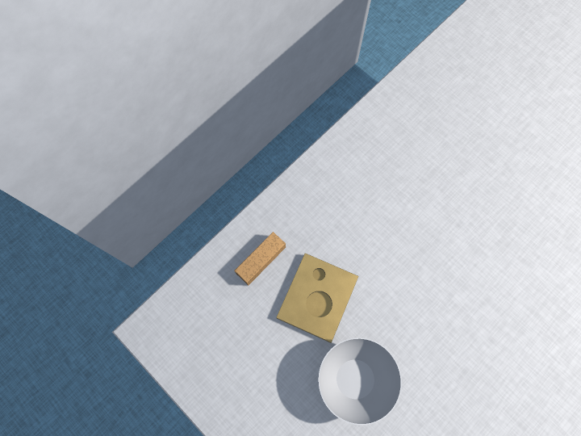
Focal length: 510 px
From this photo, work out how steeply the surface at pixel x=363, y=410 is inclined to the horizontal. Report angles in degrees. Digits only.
59
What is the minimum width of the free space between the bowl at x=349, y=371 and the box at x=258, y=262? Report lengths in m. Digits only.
0.134
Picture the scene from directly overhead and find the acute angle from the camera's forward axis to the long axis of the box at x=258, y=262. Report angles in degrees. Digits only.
44
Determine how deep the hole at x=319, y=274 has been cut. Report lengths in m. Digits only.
0.008
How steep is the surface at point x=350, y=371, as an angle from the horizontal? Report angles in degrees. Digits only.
0
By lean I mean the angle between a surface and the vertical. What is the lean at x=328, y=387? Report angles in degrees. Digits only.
30
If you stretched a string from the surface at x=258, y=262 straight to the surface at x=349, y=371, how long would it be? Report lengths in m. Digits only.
0.178
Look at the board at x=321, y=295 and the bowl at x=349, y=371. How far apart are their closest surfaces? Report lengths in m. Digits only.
0.019
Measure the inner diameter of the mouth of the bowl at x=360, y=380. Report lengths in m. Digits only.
0.094
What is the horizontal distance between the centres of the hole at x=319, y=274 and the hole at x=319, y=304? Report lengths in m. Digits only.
0.038
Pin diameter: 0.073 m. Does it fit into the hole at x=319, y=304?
no
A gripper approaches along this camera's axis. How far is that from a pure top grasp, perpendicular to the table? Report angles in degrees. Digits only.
16
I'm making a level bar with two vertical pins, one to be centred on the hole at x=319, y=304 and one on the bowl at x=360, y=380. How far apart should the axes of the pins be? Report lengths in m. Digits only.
0.102
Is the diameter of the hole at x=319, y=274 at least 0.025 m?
no
